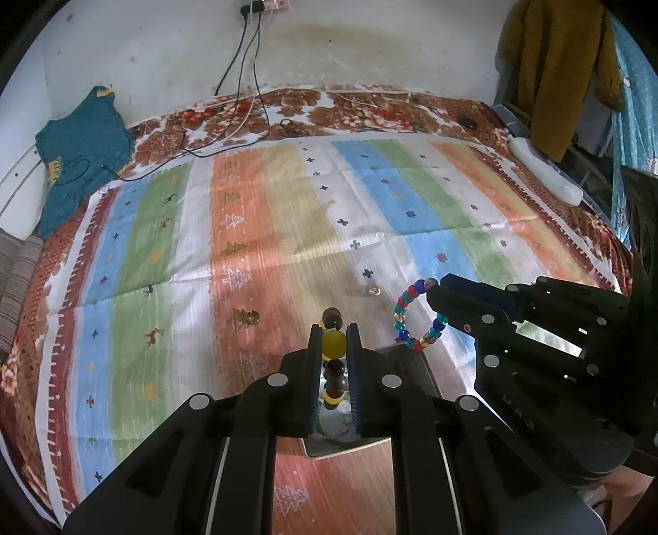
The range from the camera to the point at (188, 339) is 28.6 cm.
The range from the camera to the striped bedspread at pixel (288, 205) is 45.9 cm.
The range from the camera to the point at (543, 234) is 50.3 cm.
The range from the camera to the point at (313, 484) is 19.7 cm.
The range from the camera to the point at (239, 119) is 67.7 cm.
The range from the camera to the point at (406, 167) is 59.3 cm.
